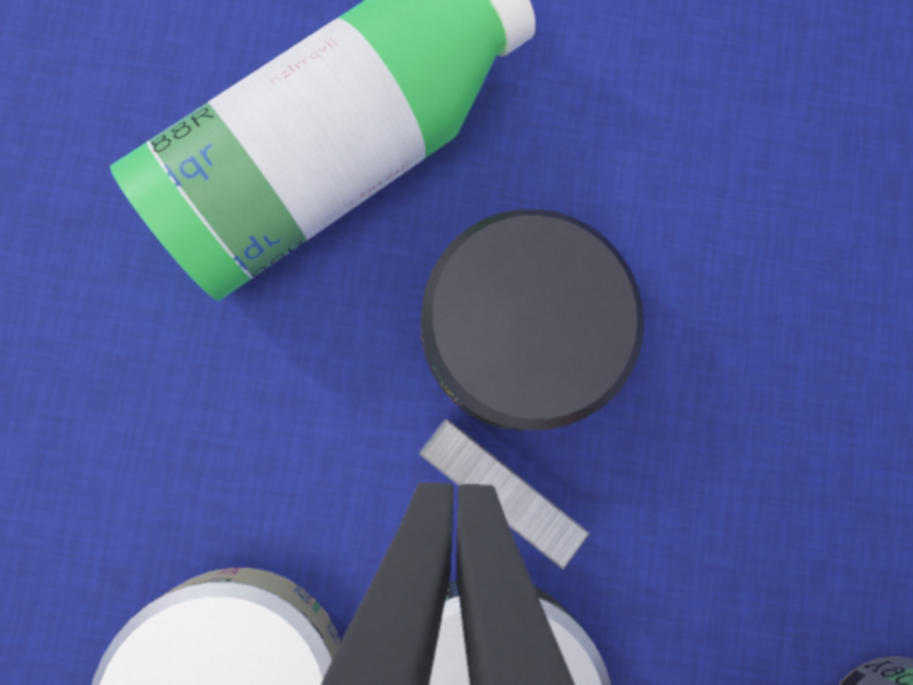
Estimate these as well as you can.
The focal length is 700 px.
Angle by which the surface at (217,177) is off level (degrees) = 11 degrees
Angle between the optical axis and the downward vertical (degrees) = 8 degrees
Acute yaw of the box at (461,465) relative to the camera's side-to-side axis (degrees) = 38 degrees
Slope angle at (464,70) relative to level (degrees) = 54 degrees
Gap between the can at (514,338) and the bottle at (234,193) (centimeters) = 3 centimeters
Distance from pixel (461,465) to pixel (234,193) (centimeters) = 12 centimeters
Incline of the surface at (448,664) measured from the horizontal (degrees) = 0 degrees
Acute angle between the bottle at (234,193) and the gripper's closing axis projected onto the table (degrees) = 39 degrees
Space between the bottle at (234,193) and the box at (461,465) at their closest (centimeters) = 9 centimeters
